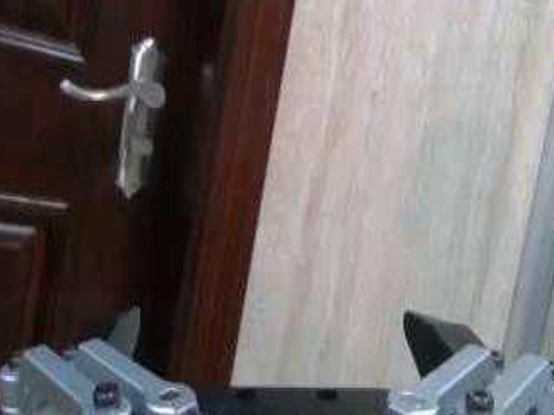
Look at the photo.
Give me the range from the camera to point (144, 180).
(a) 0.411 m (b) 0.246 m (c) 0.147 m (d) 0.688 m
-> d
Say the depth of point (176, 53).
(a) 0.680 m (b) 0.336 m
-> a
Depth to point (199, 330), please.
(a) 0.647 m (b) 0.327 m
-> a
Next, the distance between point (176, 53) and point (5, 43).
(a) 0.648 m (b) 0.197 m (c) 0.293 m (d) 0.436 m
-> b
Range to point (192, 325)?
(a) 0.297 m (b) 0.645 m
-> b
What is the distance between point (144, 180) and point (199, 330), measured point to point?
(a) 0.157 m (b) 0.085 m (c) 0.046 m
-> a
What distance separates point (5, 43) from the camera?
(a) 1.211 m (b) 0.290 m (c) 0.593 m
-> c
Give the depth of point (69, 67) relative to the camera.
(a) 0.121 m (b) 0.629 m (c) 0.364 m (d) 0.210 m
-> b
